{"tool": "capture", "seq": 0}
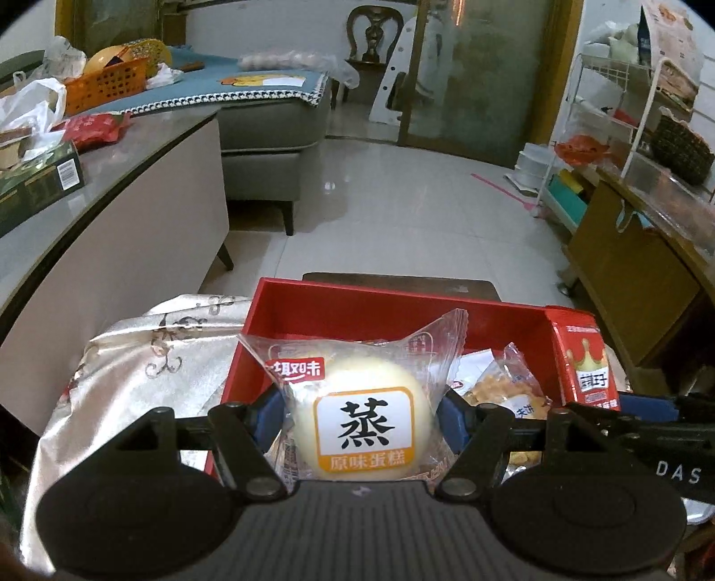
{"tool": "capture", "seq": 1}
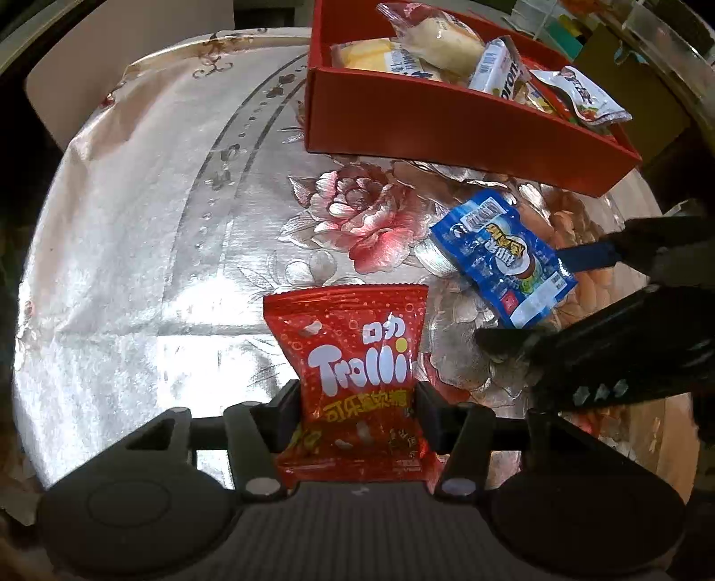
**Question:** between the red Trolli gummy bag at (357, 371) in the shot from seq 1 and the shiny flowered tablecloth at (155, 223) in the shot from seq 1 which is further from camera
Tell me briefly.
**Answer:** The shiny flowered tablecloth is more distant.

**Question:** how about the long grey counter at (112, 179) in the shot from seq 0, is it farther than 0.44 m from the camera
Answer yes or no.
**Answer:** No.

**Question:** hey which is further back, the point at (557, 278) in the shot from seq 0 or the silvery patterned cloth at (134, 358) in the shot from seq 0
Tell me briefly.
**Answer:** Probably the point at (557, 278) in the shot from seq 0.

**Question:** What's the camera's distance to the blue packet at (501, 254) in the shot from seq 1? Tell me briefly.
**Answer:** Estimated at 0.186 m.

